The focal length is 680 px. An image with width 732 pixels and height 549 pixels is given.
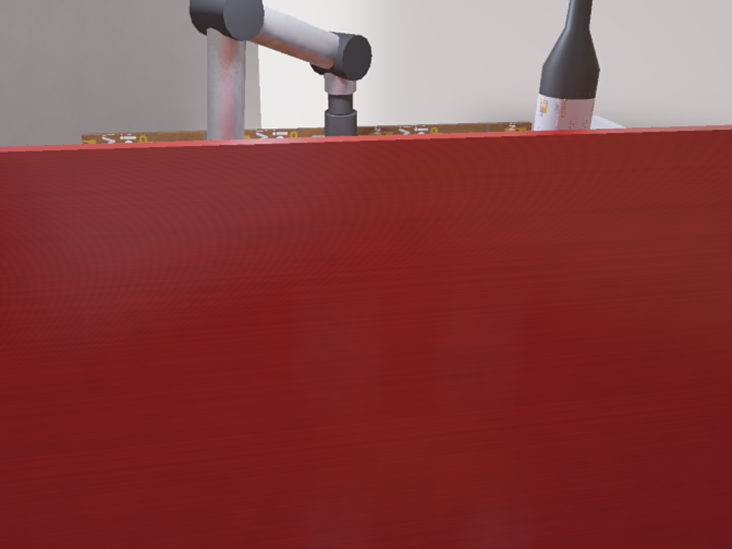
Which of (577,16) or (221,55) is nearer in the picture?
(577,16)

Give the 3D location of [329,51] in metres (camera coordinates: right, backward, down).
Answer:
(-0.070, -1.294, -0.427)

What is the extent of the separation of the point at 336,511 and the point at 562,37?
0.691 metres

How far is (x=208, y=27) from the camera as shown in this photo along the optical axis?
3.725 ft

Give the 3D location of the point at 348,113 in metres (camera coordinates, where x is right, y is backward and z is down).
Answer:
(-0.038, -1.400, -0.333)

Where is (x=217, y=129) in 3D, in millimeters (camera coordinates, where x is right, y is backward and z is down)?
(-263, -1186, -257)

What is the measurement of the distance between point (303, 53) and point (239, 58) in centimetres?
15.4

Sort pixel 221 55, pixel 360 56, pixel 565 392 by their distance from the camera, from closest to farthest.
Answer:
pixel 565 392 → pixel 221 55 → pixel 360 56

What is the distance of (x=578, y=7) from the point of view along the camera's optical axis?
88.2cm

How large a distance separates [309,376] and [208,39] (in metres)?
0.666

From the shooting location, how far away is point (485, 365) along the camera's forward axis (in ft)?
2.700

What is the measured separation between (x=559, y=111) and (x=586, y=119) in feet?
0.134

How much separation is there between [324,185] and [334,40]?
715 mm

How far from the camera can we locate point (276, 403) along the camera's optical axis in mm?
785

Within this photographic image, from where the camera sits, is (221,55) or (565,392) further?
(221,55)

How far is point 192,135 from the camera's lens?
165.2 cm

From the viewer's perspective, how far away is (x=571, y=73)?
895mm

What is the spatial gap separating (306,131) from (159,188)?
43.04 inches

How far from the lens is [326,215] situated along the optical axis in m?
0.698

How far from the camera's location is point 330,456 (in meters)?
0.835

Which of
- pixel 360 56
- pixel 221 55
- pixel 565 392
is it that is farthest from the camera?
pixel 360 56

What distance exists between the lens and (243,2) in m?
1.110
